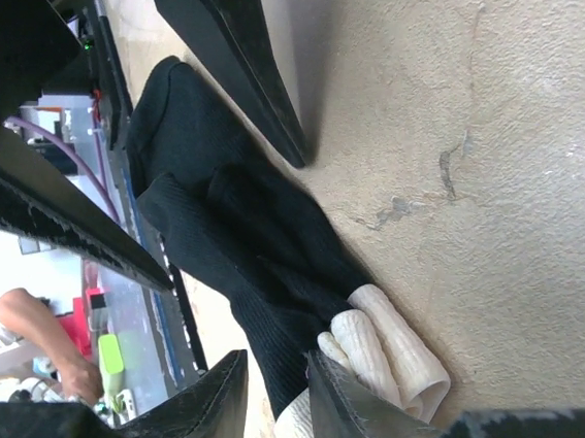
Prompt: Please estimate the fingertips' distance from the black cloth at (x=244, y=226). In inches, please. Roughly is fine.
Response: 2

